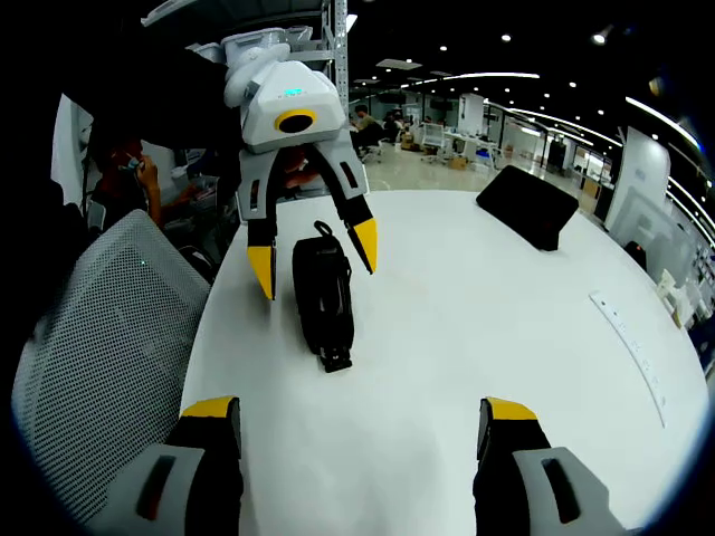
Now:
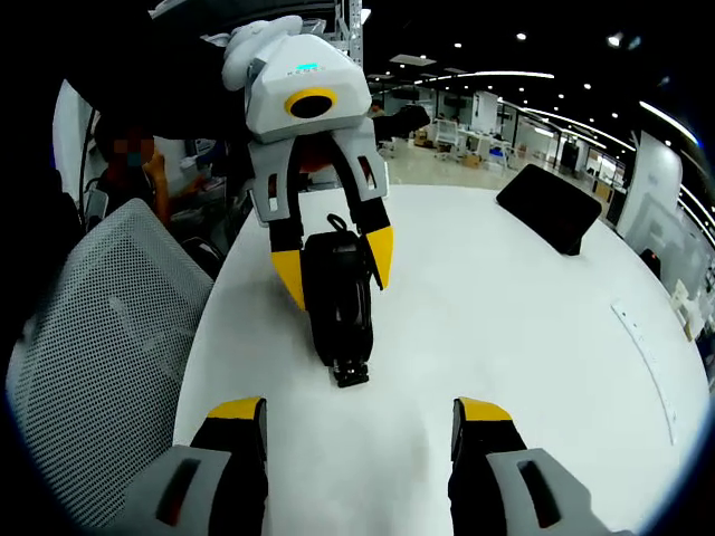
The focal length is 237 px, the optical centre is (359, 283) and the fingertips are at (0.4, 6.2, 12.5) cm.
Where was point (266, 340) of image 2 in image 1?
[261, 336]
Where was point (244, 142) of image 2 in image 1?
[235, 151]
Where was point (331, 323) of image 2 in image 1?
[316, 314]
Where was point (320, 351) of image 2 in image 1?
[308, 339]
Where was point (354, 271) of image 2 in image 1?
[335, 270]
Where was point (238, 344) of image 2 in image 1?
[234, 342]
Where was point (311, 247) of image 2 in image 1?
[298, 250]
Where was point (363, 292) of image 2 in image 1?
[343, 286]
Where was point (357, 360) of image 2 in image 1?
[340, 347]
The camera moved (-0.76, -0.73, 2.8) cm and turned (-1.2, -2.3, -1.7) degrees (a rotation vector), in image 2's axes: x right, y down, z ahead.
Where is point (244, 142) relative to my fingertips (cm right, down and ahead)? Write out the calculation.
Same point in image 1: (235, 151)
Lens distortion: too large to triangulate
Estimated depth ~ 14.7 cm
Right of the camera ~ -9.1 cm
Down from the camera ~ -11.2 cm
From the fingertips = (right, down, depth) - fingertips = (-9.1, -11.2, 14.7) - (0.4, 6.2, 12.5) = (-9.5, -17.4, 2.2) cm
Would the fingertips close on that exact spot? no
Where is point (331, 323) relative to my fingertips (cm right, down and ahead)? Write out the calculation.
Same point in image 1: (316, 314)
Lens distortion: small
Corrected for the turn = (316, 314) rotated by (1.2, 2.3, 1.7) degrees = (325, 308)
Disparity in y = 308 - 323 = -15 px
Pixels from centre = 308 - 283 = 25 px
Depth = (focal length * move down - pixels from centre * move ahead) / disparity = (237 * (-0.73) - 25 * 2.8) / (-15) = (-173.01 - 70) / (-15) = -243.01 / (-15) = 16.2 cm
Right of the camera = (x - centre x) * depth / focal length = (331 - 359) * 16.2 / 237 = -1.9 cm
Down from the camera = (y - centre y) * depth / focal length = (323 - 283) * 16.2 / 237 = 2.7 cm
From the fingertips = (right, down, depth) - fingertips = (-1.9, 2.7, 16.2) - (0.4, 6.2, 12.5) = (-2.3, -3.5, 3.7) cm
Would the fingertips close on that exact spot? no
